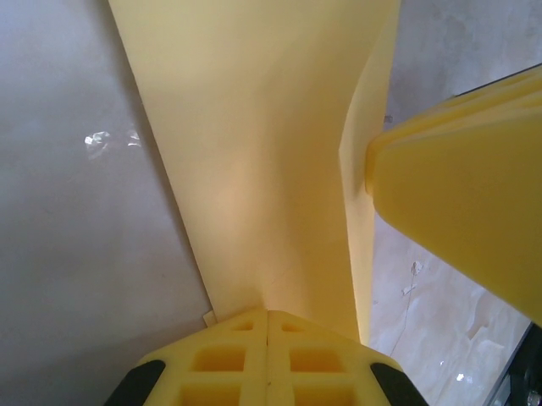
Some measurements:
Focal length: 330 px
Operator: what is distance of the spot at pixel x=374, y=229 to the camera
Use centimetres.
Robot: 12.6 centimetres.
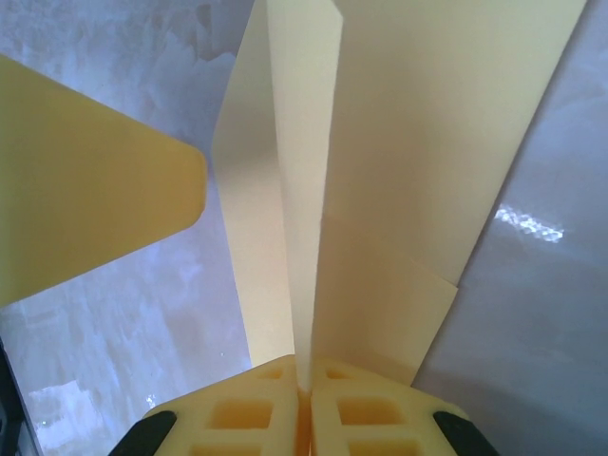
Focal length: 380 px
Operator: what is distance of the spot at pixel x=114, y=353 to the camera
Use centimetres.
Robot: 18.0 centimetres.
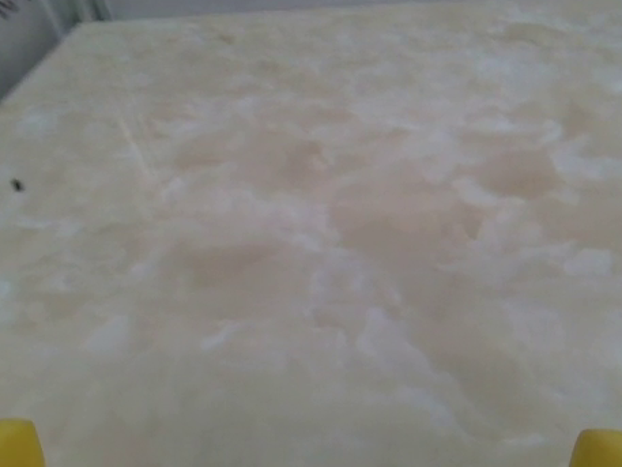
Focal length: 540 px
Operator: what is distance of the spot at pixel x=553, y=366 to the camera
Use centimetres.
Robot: 19.0 centimetres.
